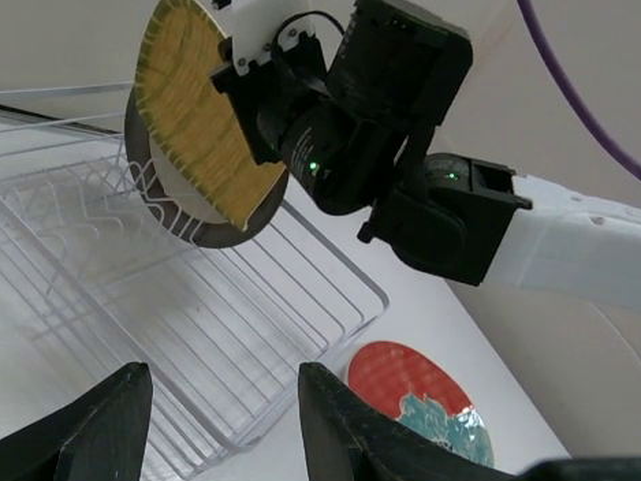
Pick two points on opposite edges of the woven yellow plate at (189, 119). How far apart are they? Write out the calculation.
Actual size: about 22.1 cm
Edges: (153, 13), (247, 222)
Size in pixels = sqrt((247 - 153)^2 + (222 - 13)^2) = 229 px
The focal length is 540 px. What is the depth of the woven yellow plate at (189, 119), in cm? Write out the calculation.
Distance = focal length * actual size / size in pixels = 540 * 22.1 / 229 = 52.1 cm
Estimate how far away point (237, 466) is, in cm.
48.9
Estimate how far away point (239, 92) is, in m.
0.361
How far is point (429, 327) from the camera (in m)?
0.816
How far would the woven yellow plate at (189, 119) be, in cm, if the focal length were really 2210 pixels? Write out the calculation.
Distance = focal length * actual size / size in pixels = 2210 * 22.1 / 229 = 213.3 cm
